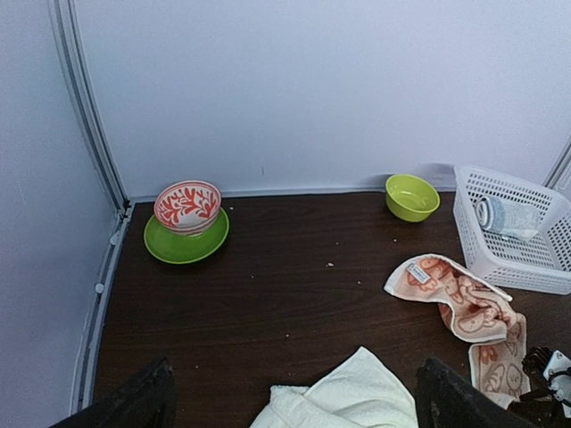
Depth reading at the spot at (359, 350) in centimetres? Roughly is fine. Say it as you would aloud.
thirty-seven centimetres

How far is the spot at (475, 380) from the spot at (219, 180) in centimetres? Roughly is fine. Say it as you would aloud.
fifty-seven centimetres

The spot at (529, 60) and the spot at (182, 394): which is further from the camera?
the spot at (529, 60)

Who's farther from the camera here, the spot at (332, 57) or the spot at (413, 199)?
the spot at (413, 199)

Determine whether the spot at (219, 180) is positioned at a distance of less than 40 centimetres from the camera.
nope

